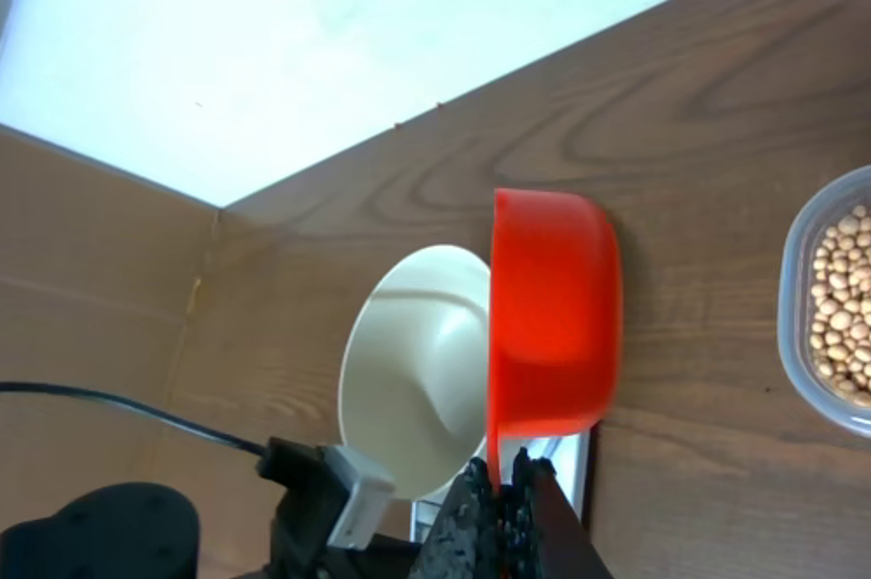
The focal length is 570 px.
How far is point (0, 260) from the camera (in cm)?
81.7
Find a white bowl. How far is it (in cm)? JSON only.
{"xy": [418, 346], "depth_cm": 44.5}
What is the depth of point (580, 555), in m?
0.066
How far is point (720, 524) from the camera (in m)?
0.312
